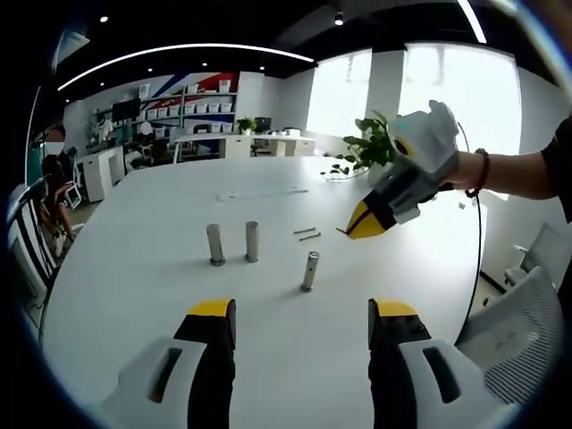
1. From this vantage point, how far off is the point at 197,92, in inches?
The camera is 144.2 inches from the point at 197,92.
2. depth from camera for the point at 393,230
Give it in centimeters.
I'd say 45.2 centimeters.
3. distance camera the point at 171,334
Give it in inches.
It's roughly 5.9 inches from the lens.
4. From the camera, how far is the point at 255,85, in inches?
174.1 inches.
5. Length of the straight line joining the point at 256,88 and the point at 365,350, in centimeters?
They're about 597.7 centimeters apart.
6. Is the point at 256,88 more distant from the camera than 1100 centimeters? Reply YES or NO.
NO
